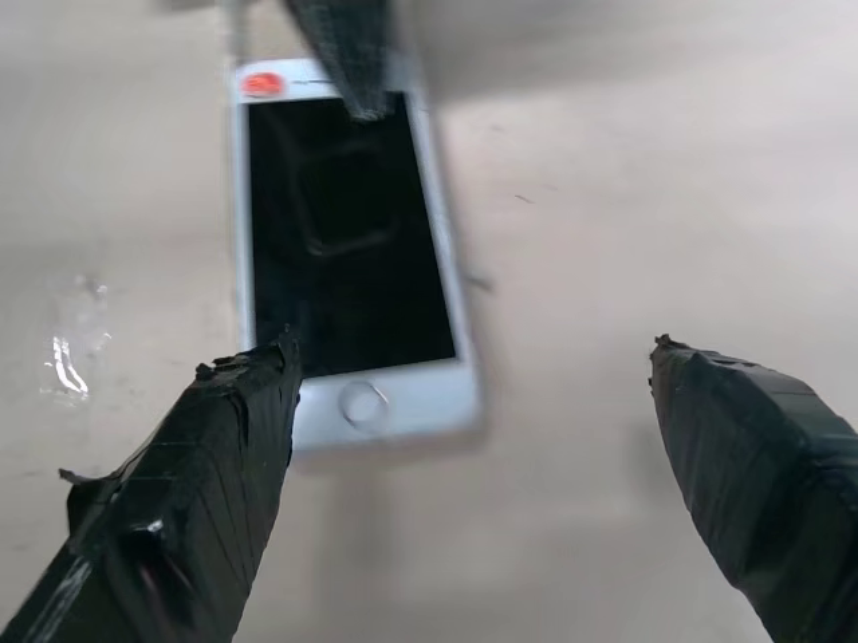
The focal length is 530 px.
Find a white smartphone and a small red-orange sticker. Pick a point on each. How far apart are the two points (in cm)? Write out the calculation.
White smartphone: pixel (346, 255), depth: about 14.3 cm
Small red-orange sticker: pixel (260, 86), depth: about 15.9 cm
Difference across the image: about 6.0 cm
Depth difference = 15.9 - 14.3 = 1.6 cm
Distance = sqrt(difference across the image^2 + depth difference^2) = sqrt(6.0^2 + 1.6^2) = 6.2 cm
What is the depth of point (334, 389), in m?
0.132
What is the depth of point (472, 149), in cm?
16.1
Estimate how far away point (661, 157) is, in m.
0.164
